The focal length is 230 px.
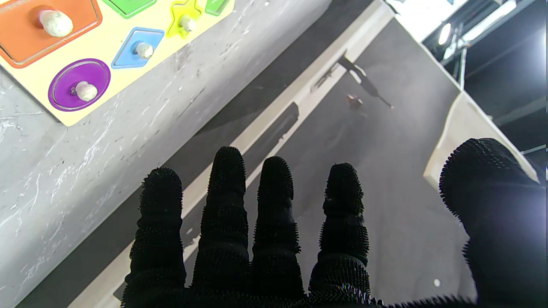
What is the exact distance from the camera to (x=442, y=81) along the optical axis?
0.979m

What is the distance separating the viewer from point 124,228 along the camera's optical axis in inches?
17.32

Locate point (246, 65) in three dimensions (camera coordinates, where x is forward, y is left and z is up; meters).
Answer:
(0.520, 0.053, 0.203)

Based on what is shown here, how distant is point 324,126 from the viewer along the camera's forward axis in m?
0.690

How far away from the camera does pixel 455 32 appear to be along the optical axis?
11.102 ft

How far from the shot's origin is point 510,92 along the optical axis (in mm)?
3067

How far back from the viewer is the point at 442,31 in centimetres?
343.2

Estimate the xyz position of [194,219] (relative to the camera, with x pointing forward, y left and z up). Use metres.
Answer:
(0.499, 0.162, -0.134)

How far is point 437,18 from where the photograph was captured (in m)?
3.238

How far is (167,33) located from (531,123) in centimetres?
424.5

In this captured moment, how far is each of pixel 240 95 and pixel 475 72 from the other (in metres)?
4.465

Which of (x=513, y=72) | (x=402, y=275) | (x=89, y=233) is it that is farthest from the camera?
(x=513, y=72)

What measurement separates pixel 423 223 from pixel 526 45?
390.8cm

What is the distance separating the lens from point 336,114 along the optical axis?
2.352 ft

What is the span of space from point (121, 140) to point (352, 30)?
0.863 m

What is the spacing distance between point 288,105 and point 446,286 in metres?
0.707

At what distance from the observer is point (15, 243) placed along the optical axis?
251mm

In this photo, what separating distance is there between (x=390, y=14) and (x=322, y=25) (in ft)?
1.302

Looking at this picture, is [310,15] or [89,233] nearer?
[89,233]

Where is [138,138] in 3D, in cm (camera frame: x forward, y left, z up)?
(32.9, 18.7, 2.5)

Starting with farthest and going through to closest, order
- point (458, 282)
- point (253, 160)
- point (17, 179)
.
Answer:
point (458, 282)
point (253, 160)
point (17, 179)

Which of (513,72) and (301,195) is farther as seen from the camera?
(513,72)

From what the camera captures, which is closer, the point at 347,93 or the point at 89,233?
the point at 89,233
